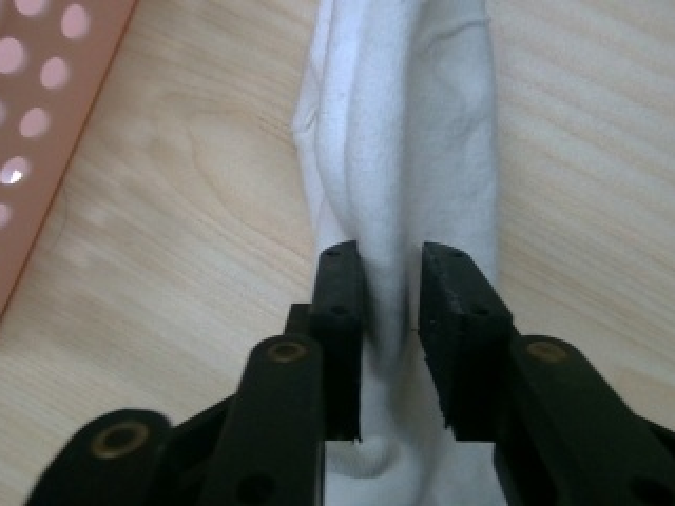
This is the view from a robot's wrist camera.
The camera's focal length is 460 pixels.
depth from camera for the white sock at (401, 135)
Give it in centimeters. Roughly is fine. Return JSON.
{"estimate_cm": 9}
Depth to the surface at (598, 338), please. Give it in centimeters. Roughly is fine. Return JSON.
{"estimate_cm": 14}
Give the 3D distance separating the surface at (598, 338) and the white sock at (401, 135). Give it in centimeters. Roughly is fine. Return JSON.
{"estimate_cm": 9}
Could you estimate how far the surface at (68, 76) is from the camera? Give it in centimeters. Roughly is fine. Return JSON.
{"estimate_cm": 13}
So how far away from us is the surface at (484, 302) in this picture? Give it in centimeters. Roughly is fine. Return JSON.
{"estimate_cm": 8}
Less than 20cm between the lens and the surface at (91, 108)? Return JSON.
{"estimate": true}
